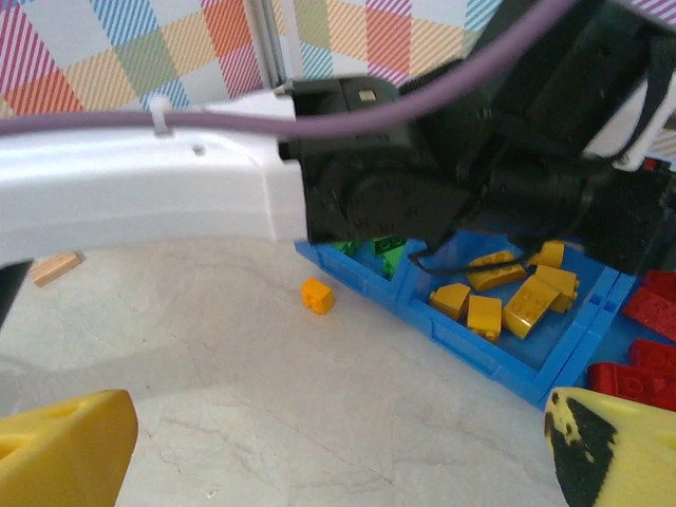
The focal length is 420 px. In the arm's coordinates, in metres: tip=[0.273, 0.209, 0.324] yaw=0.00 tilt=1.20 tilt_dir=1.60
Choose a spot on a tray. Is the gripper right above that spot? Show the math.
Tray: at (475, 342)
Where the gripper would land: below the picture
Offset right in the picture ≈ 0.108 m
Offset up in the picture ≈ 0.158 m
Picture right, in the arm's axes = (cos(yaw), sin(yaw)) = (cos(0.00), sin(0.00)) = (1.000, 0.000)
Picture up, in the arm's axes = (-sin(yaw), cos(yaw)) = (0.000, 1.000)
Move = offset right * picture right + offset up * picture up = 0.108 * (1.000, 0.000) + 0.158 * (0.000, 1.000) = (0.108, 0.158) m
New position = tip + move = (0.273, 0.209) + (0.108, 0.158) = (0.381, 0.367) m
Length of the move = sqrt(0.108^2 + 0.158^2) = 0.191 m
Lined up (within 0.02 m)? 0.191 >= 0.02, so no
